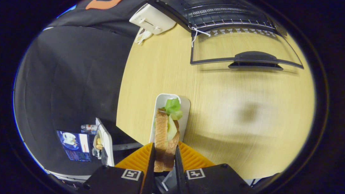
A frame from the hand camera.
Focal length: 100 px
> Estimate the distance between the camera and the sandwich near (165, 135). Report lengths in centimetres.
12.3
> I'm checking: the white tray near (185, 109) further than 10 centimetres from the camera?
yes
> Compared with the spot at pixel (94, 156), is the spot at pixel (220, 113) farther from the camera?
no
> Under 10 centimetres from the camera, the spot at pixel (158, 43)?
no
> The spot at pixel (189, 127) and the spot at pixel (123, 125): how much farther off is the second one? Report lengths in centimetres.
20.9
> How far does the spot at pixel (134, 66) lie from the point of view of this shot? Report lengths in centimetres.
42.4
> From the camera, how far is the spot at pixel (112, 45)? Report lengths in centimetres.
68.9
